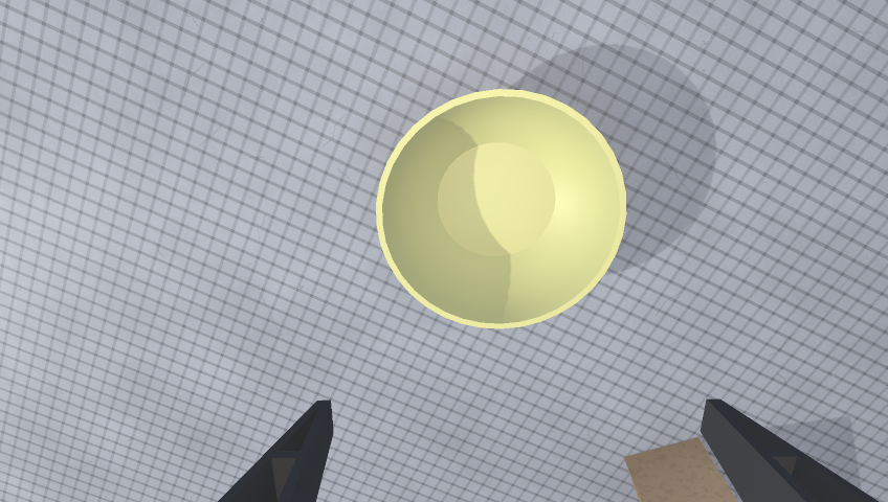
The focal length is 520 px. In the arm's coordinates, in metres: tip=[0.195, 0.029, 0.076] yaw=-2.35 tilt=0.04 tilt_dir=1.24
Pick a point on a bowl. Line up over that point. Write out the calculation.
Bowl: pixel (501, 208)
Going straight down, the gripper lands at: (489, 221)
Offset right in the image ≈ 0.006 m
Offset up in the image ≈ 0.008 m
Image right, in the arm's axes = (cos(yaw), sin(yaw)) = (cos(-2.35), sin(-2.35)) = (-0.703, -0.711)
Image up, in the arm's axes = (-sin(yaw), cos(yaw)) = (0.711, -0.703)
Move = offset right × image right + offset up × image up = 0.006 × (-0.703, -0.711) + 0.008 × (0.711, -0.703) = (0.001, -0.010) m
Target = tip + move = (0.195, 0.029) + (0.001, -0.010) = (0.196, 0.019) m
Length of the move = √(0.001² + (-0.010)²) = 0.010 m
Lined up before moving (within 0.02 m)? 0.010 < 0.02, so yes
